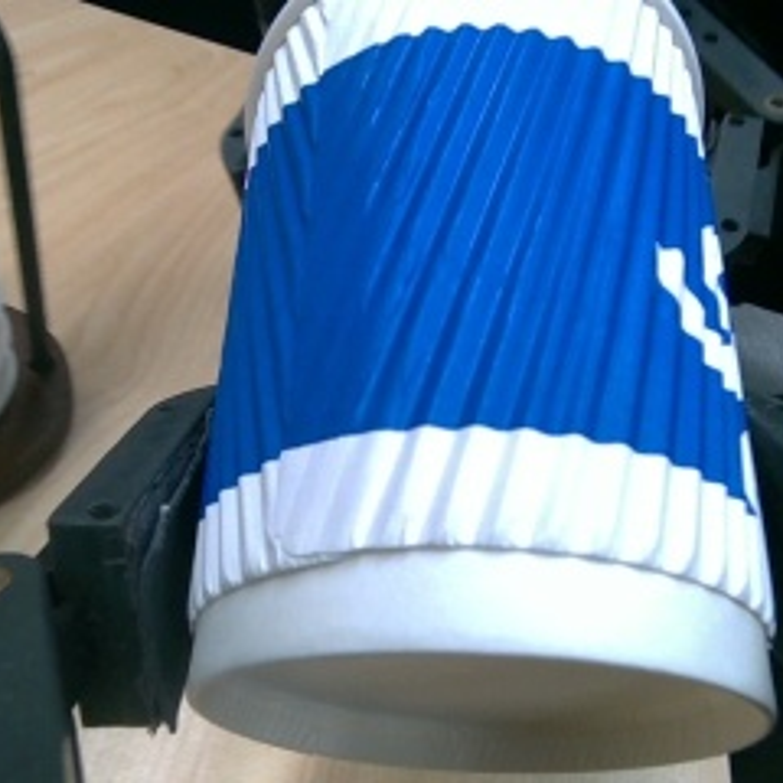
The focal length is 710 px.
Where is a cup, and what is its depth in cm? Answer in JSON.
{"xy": [484, 327], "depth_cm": 6.1}
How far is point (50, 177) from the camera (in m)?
0.35
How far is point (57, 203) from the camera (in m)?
0.33
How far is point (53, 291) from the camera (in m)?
0.29
